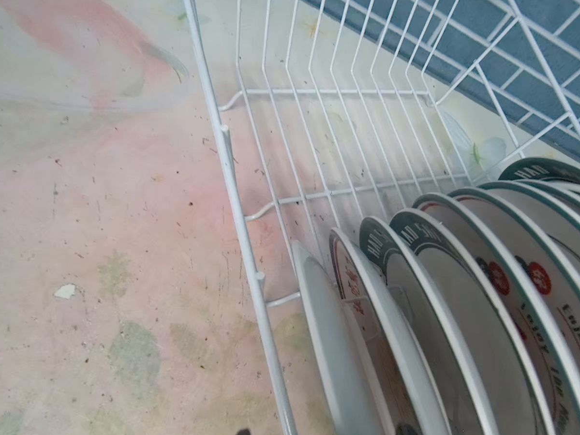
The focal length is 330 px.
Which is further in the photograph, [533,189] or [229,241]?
[229,241]

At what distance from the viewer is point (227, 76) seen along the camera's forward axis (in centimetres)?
36.2

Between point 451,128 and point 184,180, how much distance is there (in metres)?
0.33

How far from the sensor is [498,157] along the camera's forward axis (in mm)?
424

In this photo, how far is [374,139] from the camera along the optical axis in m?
0.38

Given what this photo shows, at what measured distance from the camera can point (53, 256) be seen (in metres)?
0.25

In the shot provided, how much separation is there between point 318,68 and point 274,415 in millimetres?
347

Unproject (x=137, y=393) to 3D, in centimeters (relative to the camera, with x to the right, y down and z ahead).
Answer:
(-10.4, 11.4, 22.4)

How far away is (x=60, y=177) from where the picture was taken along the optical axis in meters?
0.28

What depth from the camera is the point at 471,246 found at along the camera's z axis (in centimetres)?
15.9

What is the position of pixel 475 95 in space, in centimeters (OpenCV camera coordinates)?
(27.6, -16.6, 48.0)

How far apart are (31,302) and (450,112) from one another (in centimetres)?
47.5

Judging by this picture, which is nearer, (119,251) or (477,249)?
(477,249)

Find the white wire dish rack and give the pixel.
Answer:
(235, 178)

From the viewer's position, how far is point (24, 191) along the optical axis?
267 millimetres

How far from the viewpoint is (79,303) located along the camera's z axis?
0.24 metres

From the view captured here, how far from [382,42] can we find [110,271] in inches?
16.52

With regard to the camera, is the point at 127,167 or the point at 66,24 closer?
the point at 127,167
